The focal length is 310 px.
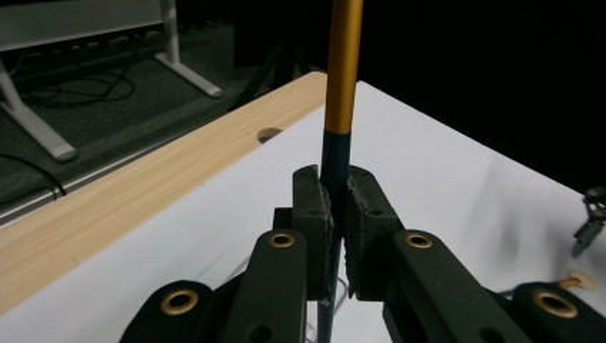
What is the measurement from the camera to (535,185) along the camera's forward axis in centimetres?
48.3

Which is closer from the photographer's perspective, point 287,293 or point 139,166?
point 287,293

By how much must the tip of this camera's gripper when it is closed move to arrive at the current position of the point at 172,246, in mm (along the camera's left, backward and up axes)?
(134, -180, -64)

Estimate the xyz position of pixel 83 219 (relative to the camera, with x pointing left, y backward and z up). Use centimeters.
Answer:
(22.5, -31.6, -4.9)

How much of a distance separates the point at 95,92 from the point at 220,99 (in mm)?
573

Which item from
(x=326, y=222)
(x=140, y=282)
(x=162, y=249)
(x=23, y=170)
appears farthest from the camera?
(x=23, y=170)

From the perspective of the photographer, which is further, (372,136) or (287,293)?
(372,136)

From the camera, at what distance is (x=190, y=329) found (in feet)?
0.163

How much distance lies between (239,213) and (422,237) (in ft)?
0.925

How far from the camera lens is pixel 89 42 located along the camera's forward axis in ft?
5.535

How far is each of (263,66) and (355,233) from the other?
5.208 feet

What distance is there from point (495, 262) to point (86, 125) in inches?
58.99

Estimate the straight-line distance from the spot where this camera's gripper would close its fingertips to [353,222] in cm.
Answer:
2.7

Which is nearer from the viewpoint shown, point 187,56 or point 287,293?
point 287,293

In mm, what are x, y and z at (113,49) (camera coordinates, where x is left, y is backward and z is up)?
(1061, -1724, 686)

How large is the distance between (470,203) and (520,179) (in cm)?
13.3

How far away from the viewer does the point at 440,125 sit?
552 millimetres

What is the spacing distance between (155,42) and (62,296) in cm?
197.1

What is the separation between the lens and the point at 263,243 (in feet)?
0.227

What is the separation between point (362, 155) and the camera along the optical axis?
0.449 meters

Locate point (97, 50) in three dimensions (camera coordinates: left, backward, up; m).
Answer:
(1.124, -1.685, 0.663)

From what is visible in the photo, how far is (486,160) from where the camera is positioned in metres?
0.503

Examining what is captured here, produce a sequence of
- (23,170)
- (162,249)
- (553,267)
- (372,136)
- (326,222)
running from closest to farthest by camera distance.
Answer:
(326,222) < (162,249) < (553,267) < (372,136) < (23,170)

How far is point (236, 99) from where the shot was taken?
1.631 m

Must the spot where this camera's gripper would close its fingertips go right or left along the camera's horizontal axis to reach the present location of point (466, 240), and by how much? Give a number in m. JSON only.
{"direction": "right", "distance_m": 0.189}

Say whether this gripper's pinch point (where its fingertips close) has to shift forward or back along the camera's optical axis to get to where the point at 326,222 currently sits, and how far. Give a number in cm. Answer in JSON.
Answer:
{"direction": "back", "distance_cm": 3.5}

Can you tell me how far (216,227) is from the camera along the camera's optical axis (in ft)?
1.044
